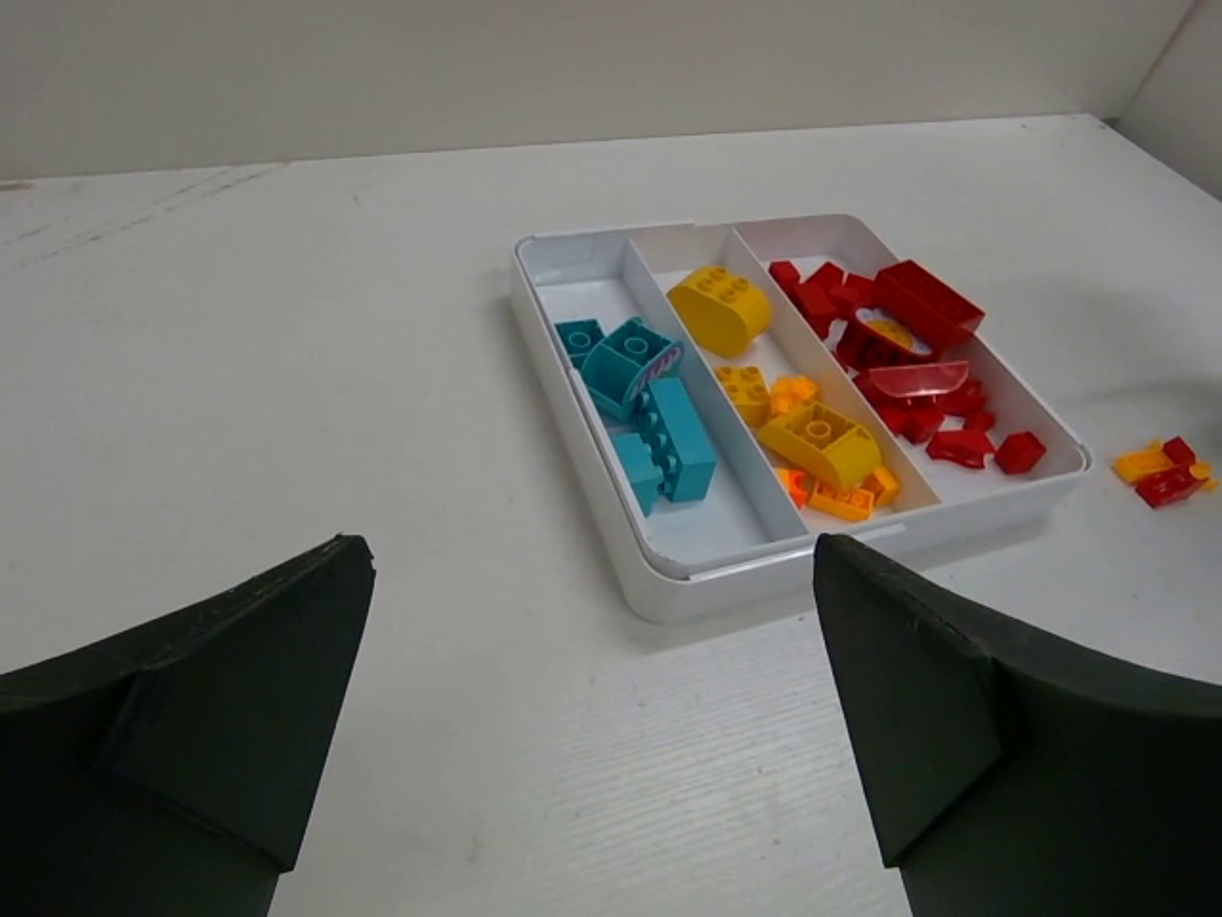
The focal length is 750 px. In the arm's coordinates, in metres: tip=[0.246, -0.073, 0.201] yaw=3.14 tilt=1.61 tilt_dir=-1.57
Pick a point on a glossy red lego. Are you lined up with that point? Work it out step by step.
Glossy red lego: pixel (1020, 453)
Going straight down, the gripper lands at: (551, 834)
Gap right in the image ≈ 0.263 m
Gap up in the image ≈ 0.207 m
Image right, in the arm's axes = (cos(yaw), sin(yaw)) = (cos(3.14), sin(3.14)) = (-1.000, 0.002)
Image up, in the arm's axes = (-sin(yaw), cos(yaw)) = (-0.002, -1.000)
Move = gap right × image right + gap up × image up = 0.263 × (-1.000, 0.002) + 0.207 × (-0.002, -1.000) = (-0.263, -0.206) m
Goal = tip + move = (0.246, -0.073) + (-0.263, -0.206) = (-0.017, -0.279) m
Distance to move = √((-0.263)² + (-0.206)²) = 0.334 m
Lined up (within 0.02 m)? 0.334 ≥ 0.02, so no
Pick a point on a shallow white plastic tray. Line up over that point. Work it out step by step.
Shallow white plastic tray: pixel (745, 526)
Going straight down, the gripper lands at: (551, 834)
Gap right in the image ≈ 0.094 m
Gap up in the image ≈ 0.151 m
Image right, in the arm's axes = (cos(yaw), sin(yaw)) = (cos(3.14), sin(3.14)) = (-1.000, 0.002)
Image up, in the arm's axes = (-sin(yaw), cos(yaw)) = (-0.002, -1.000)
Move = gap right × image right + gap up × image up = 0.094 × (-1.000, 0.002) + 0.151 × (-0.002, -1.000) = (-0.094, -0.151) m
Goal = tip + move = (0.246, -0.073) + (-0.094, -0.151) = (0.152, -0.224) m
Distance to move = √((-0.094)² + (-0.151)²) = 0.178 m
Already lined up (within 0.02 m)? 0.178 ≥ 0.02, so no
